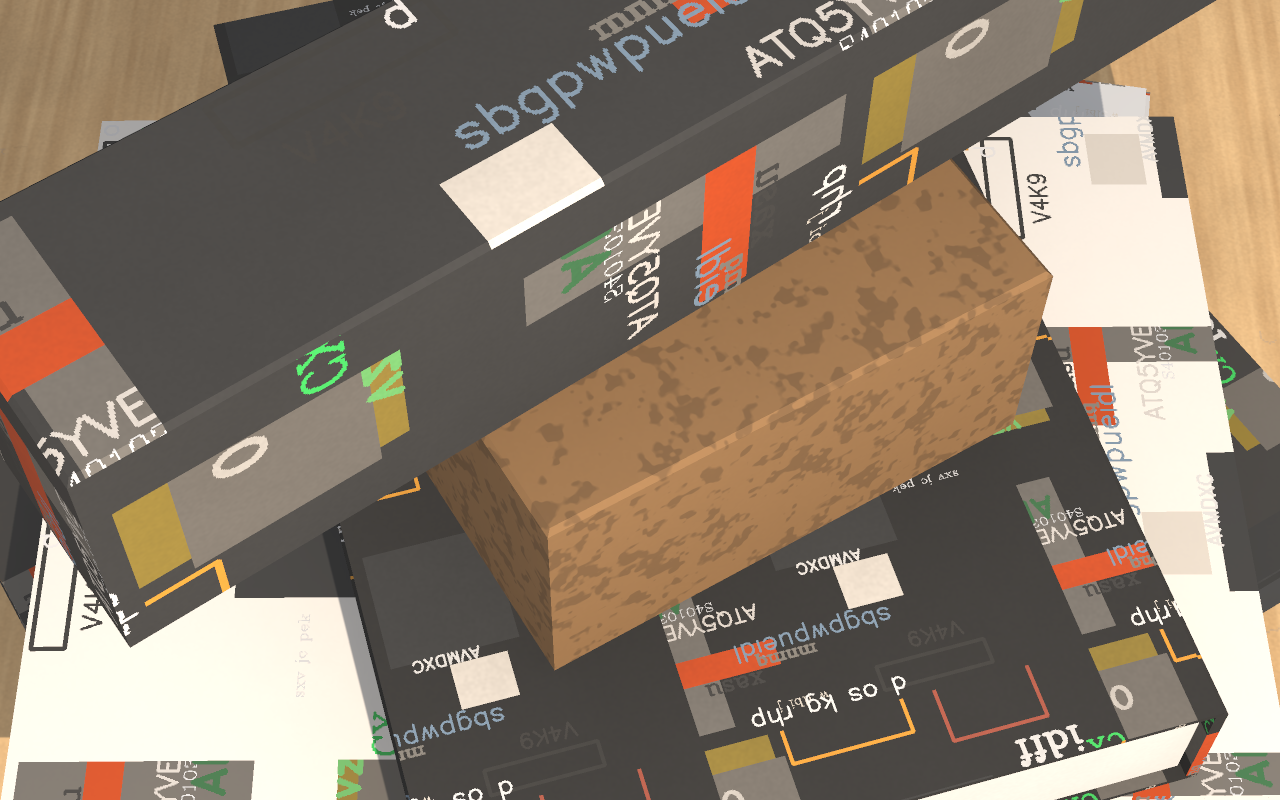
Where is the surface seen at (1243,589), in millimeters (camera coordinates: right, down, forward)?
(98, 31, 371)

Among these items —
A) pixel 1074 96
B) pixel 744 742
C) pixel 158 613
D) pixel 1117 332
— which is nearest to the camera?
pixel 158 613

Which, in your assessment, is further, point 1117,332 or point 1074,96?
point 1074,96

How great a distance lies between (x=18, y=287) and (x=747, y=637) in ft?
0.402

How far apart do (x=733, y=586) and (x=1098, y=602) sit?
55 millimetres

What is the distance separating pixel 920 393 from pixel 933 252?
21 millimetres

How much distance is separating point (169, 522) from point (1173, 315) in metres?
0.197

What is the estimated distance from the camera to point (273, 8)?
0.509m

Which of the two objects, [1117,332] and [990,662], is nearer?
[990,662]

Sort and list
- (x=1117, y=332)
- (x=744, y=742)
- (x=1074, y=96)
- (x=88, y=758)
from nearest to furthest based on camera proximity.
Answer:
(x=744, y=742), (x=88, y=758), (x=1117, y=332), (x=1074, y=96)

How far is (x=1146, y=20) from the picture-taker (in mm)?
343

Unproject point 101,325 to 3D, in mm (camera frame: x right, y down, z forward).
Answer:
(-63, -9, 269)

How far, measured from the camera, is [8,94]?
49.5cm

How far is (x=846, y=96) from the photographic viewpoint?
303 mm

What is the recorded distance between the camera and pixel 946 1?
302 millimetres

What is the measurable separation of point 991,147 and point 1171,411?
0.063 meters

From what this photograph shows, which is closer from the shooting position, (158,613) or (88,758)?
(158,613)

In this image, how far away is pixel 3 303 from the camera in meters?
0.271

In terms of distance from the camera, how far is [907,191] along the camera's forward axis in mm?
333

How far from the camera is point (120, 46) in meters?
0.503

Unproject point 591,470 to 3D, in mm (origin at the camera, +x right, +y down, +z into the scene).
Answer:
(-7, 9, 307)

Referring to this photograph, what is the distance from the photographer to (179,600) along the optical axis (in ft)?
0.952

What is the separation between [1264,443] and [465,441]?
169 mm
